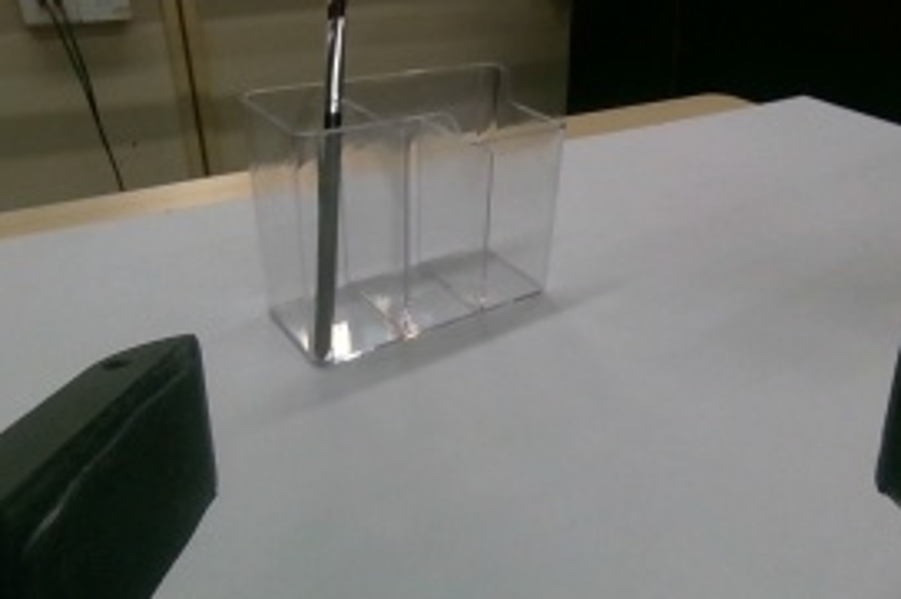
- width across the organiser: 13.0 centimeters
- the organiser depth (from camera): 28.3 centimeters
